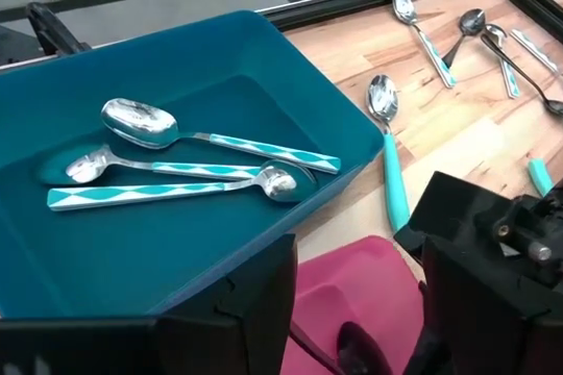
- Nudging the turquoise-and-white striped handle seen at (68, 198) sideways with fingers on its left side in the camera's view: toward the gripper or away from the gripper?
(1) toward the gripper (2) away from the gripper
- 1
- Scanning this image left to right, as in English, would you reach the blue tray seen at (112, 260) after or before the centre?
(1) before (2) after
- 1
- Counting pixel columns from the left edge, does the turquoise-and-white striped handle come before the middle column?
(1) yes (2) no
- 1
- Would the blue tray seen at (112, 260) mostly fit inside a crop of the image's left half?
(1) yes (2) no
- 1
